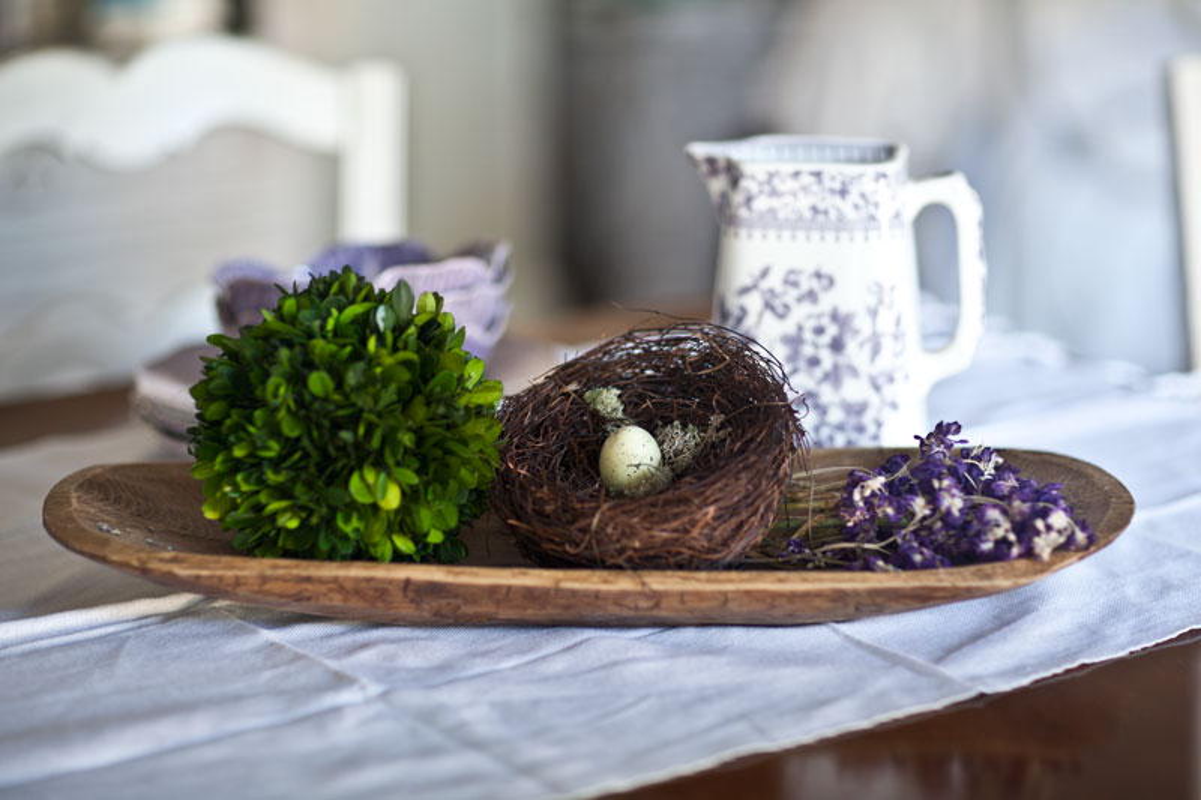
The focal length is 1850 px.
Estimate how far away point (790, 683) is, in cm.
74.1
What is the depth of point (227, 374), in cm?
76.2
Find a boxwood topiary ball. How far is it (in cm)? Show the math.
Pixel: (347, 427)
Edges: (188, 433), (497, 424)
Size in the image = √((497 - 188)² + (433 - 424)²) = 309 px
Physical size ≈ 12.7 cm
Distance from the camera = focal length × physical size / size in the image = 1850 × 12.7 / 309 = 76.0 cm
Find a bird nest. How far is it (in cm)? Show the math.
Pixel: (652, 401)
Edges: (493, 503), (793, 407)
Size in the image = √((793 - 493)² + (503 - 407)²) = 315 px
Physical size ≈ 13.9 cm
Distance from the camera = focal length × physical size / size in the image = 1850 × 13.9 / 315 = 81.6 cm
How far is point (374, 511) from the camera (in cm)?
75.8
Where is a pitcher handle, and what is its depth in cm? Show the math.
Pixel: (967, 270)
Edges: (952, 173), (957, 371)
Size in the image = √((957 - 952)² + (371 - 173)²) = 198 px
Physical size ≈ 10.3 cm
Distance from the camera = focal length × physical size / size in the image = 1850 × 10.3 / 198 = 96.2 cm
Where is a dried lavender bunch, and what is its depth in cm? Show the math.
Pixel: (942, 512)
Edges: (785, 542), (1068, 503)
Size in the image = √((1068 - 785)² + (542 - 503)²) = 286 px
Physical size ≈ 12.1 cm
Distance from the camera = focal length × physical size / size in the image = 1850 × 12.1 / 286 = 78.3 cm
